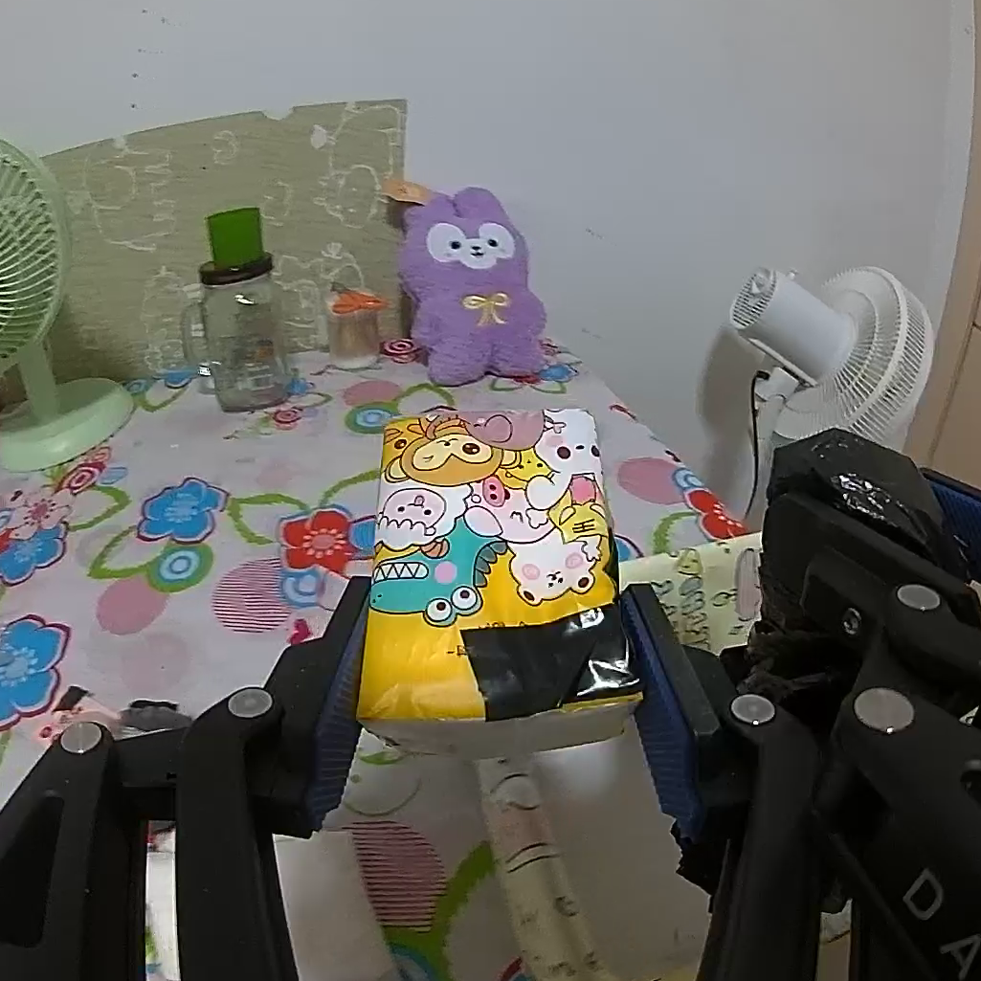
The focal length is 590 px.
For a two-finger grasp, how wide is the purple plush at pixel x=471, y=307?
120 mm.

Which object, the small jar at pixel x=351, y=331 or the worktop at pixel x=185, y=536, has more distance to the camera?
The small jar.

Ranking the green cup at pixel x=236, y=235 and the pack at pixel x=494, y=565 by distance from the camera, which comes out farther?
The green cup.

Any idea how far the purple plush at pixel x=471, y=307 is from the green cup at pixel x=236, y=235?
234 mm.

